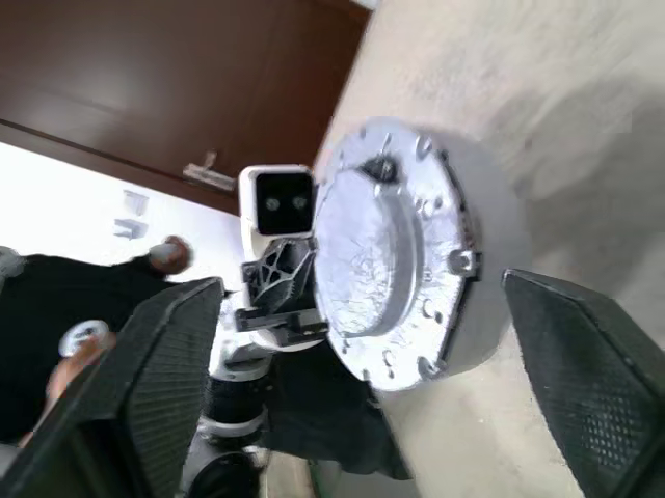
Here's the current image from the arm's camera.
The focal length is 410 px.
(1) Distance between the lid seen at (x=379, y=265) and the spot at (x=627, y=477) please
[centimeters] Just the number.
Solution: 7.1
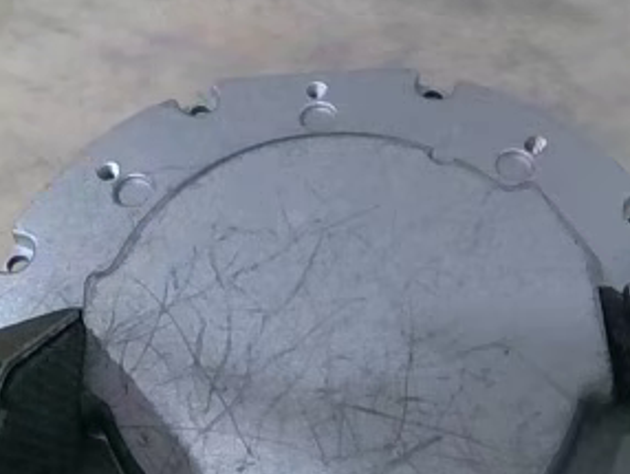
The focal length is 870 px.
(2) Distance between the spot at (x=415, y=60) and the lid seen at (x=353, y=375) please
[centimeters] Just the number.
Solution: 10.4
